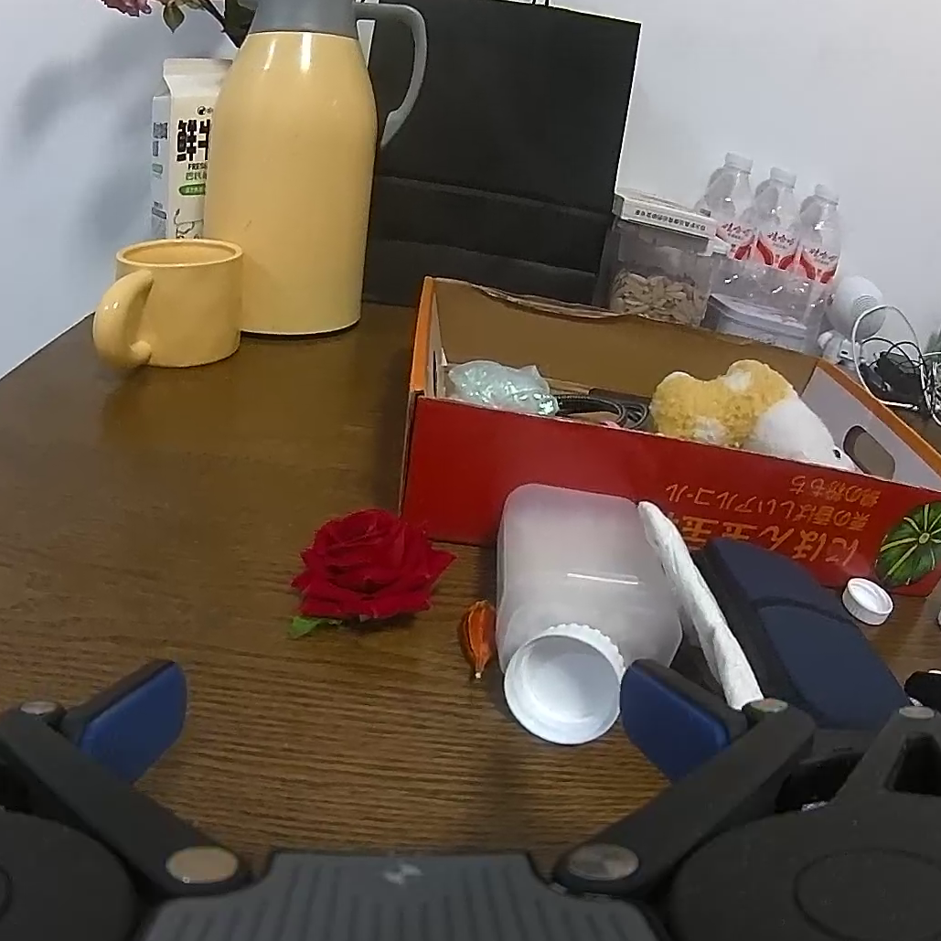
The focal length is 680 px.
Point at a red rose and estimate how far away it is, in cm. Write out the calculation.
Position in the image: (370, 565)
Endpoints: (304, 564), (448, 564)
Apparent span = 448 - 304 = 144 px
Actual span ≈ 5.5 cm
Depth = focal length · actual span / apparent span = 680 · 5.5 / 144 = 26.0 cm
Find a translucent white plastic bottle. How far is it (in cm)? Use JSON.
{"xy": [726, 202], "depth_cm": 66.2}
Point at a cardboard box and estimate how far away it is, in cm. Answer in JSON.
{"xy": [893, 524], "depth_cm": 29.2}
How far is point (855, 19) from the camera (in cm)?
53.3
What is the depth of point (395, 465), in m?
0.375
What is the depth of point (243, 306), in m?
0.517
